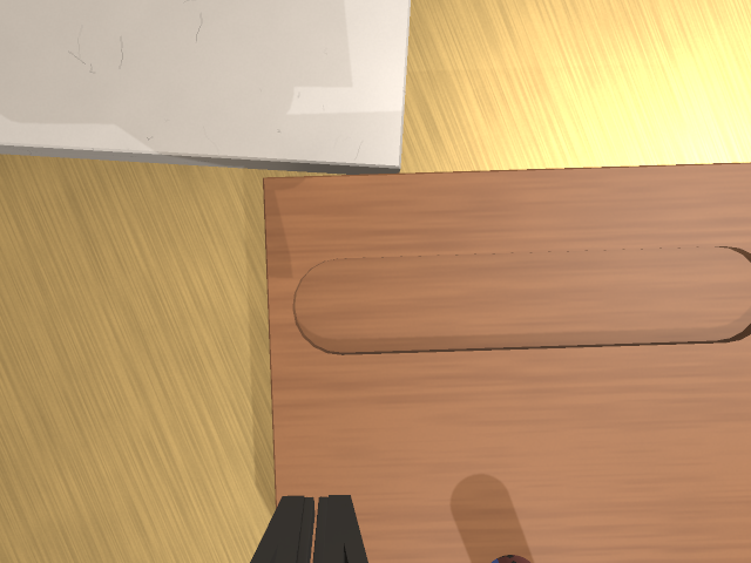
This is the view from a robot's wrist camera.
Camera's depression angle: 88 degrees
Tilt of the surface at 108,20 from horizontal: 0 degrees
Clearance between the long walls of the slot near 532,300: 1in
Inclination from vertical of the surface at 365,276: 90 degrees
